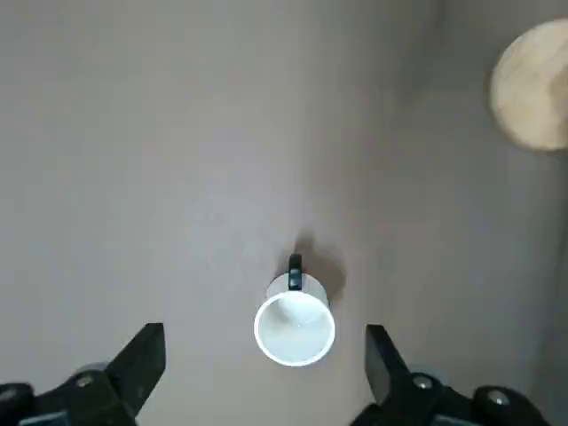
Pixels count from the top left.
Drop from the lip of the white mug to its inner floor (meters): 0.083
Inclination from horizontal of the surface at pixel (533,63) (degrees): 6
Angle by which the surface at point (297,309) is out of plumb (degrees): 81
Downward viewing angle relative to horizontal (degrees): 80
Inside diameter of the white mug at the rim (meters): 0.088
